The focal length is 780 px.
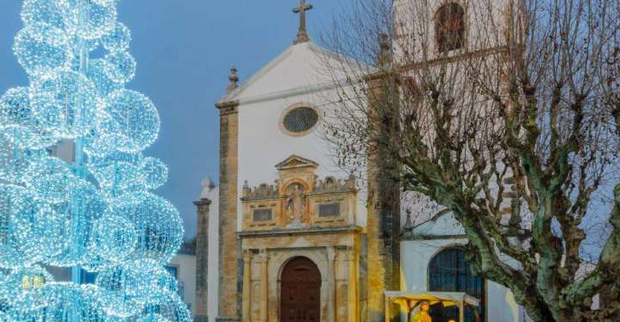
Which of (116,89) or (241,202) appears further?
(241,202)

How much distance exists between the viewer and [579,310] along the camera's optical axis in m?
13.0

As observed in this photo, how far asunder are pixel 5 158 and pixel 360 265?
12144 mm

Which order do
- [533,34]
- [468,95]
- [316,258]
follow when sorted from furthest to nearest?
1. [316,258]
2. [468,95]
3. [533,34]

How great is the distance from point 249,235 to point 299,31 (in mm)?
6325

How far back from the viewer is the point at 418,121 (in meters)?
14.2

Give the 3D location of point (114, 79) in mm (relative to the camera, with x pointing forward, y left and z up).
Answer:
(11927, 3014, 1253)

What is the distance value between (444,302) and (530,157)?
6.76 metres

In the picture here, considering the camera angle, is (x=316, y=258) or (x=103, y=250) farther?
(x=316, y=258)

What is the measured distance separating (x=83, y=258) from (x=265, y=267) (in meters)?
11.8

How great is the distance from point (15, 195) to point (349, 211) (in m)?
12.1

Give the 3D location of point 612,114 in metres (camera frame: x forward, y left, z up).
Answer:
(11.69, -4.45, 0.68)

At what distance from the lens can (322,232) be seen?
852 inches

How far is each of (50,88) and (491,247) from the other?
25.3 feet

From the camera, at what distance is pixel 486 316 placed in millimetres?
19380

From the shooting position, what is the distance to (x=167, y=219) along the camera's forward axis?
37.1 feet

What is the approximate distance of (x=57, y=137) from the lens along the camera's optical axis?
36.2ft

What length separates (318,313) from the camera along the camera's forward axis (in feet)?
71.3

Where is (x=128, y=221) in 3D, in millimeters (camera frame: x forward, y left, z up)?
(10802, 2505, -840)

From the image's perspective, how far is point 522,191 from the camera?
14.2 metres

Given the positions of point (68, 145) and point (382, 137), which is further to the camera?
point (68, 145)

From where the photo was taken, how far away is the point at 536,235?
1261cm

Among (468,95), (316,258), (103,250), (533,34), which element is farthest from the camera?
(316,258)
